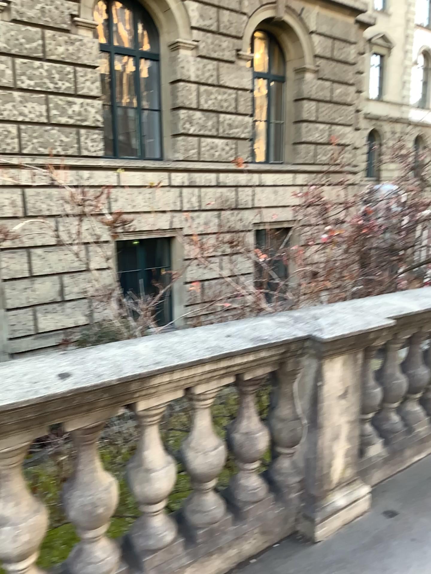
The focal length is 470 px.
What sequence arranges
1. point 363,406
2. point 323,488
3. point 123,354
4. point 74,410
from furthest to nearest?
point 363,406 → point 323,488 → point 123,354 → point 74,410

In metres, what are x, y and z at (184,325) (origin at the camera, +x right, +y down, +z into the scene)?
(-0.15, 0.23, 2.40)

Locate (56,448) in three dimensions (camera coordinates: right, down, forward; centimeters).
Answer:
(-73, 78, 219)

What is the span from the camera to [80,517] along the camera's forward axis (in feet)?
5.48

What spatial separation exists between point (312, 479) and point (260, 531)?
34cm

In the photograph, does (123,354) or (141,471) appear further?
(141,471)

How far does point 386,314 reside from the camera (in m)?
2.36

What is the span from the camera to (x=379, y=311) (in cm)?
237

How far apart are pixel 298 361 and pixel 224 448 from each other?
52cm

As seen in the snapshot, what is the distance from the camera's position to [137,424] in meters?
1.84

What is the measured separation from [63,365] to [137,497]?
672 millimetres

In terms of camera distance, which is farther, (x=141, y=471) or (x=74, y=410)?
(x=141, y=471)

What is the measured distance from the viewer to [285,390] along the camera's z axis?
2.30m

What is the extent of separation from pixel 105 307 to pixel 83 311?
0.87ft

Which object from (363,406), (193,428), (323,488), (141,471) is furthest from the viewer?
(363,406)

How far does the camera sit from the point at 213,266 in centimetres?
328

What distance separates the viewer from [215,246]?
3.27 m

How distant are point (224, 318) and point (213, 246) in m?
0.89

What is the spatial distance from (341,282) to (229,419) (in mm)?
1153

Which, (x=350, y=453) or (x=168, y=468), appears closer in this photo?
(x=168, y=468)

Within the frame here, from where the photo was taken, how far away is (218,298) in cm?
290

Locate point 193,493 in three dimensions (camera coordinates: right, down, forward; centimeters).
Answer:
(-9, 92, 205)

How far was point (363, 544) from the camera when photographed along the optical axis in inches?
89.0
